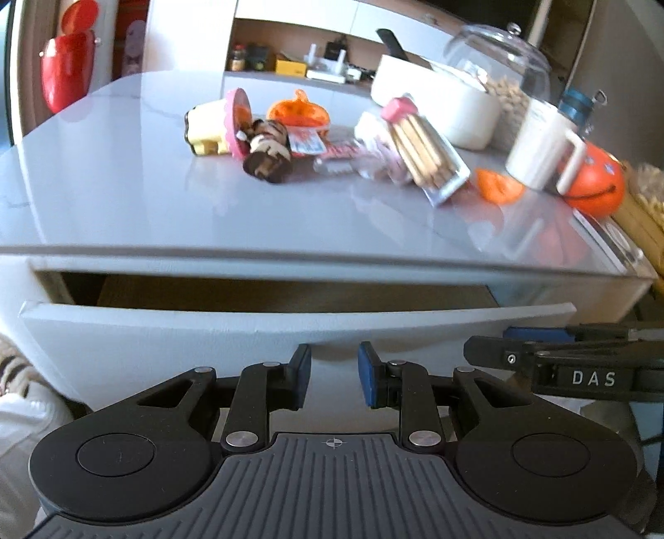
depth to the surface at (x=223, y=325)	0.117 meters
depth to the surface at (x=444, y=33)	1.166 meters
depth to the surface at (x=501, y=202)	0.281 meters
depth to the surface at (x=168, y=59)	1.070 meters
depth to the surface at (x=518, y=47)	0.405 meters
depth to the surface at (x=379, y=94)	0.488 meters
